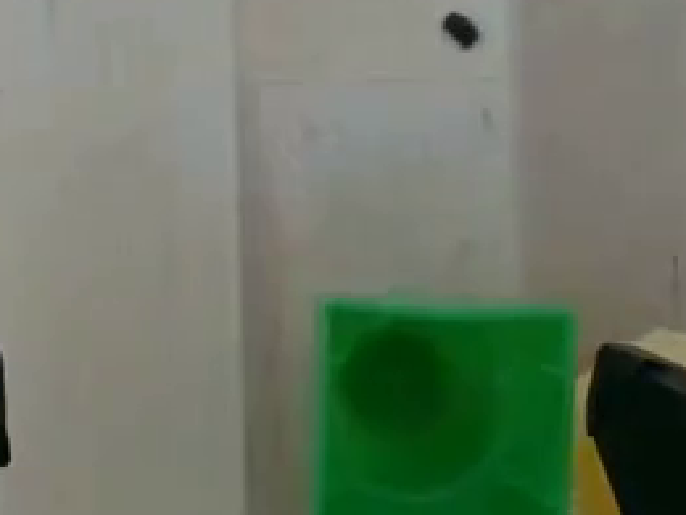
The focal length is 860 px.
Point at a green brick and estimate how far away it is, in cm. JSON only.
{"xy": [447, 489], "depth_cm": 10.6}
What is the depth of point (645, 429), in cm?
9.5
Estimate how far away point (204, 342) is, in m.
0.14
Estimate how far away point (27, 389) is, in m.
0.14
